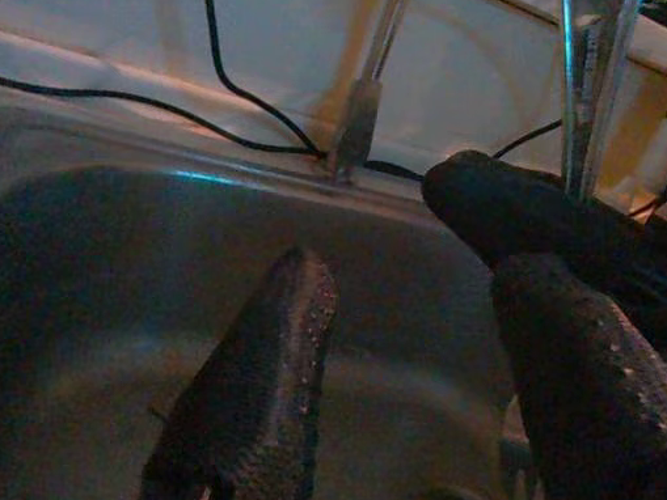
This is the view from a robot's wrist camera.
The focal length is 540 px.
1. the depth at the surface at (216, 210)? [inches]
15.8
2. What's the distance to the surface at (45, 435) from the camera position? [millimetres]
351
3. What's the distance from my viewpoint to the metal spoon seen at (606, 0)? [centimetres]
12.7
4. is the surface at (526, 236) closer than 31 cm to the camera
Yes.
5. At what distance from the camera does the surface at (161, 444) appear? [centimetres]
6.3
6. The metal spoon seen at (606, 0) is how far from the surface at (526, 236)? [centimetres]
6.4
